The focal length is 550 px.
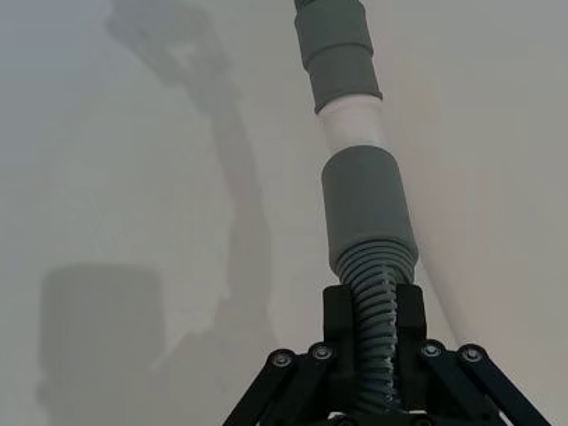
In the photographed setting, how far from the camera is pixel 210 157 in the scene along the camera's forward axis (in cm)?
33.2

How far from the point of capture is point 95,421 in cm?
23.0

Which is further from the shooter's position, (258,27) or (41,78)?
(258,27)

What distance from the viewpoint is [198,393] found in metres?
0.257

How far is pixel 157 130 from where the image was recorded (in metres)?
0.322

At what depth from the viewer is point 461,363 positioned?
141mm

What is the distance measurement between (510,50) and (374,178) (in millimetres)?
317

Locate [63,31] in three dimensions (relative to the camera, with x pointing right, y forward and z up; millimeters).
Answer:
(-120, 323, 100)

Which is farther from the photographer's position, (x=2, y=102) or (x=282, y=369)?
(x=2, y=102)

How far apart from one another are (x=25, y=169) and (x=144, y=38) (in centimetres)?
12.4

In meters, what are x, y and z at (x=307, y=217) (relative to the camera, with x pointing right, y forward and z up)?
(0.016, 0.350, -0.003)

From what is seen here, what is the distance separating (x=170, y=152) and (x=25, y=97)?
74 mm

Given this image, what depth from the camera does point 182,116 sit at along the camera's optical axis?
337mm

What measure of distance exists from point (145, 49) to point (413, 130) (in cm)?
20.3

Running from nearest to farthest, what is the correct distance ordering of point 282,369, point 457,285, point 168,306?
1. point 282,369
2. point 168,306
3. point 457,285

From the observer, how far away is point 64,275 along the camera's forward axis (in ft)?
0.834

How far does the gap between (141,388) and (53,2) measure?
223 millimetres

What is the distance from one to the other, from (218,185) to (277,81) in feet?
0.368

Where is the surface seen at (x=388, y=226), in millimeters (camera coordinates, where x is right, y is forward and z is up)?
(33, 169, -4)

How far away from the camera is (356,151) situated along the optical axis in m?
0.182

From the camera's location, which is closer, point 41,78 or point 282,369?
point 282,369

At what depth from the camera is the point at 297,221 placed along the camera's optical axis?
0.344 meters

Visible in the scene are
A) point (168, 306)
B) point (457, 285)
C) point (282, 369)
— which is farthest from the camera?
point (457, 285)
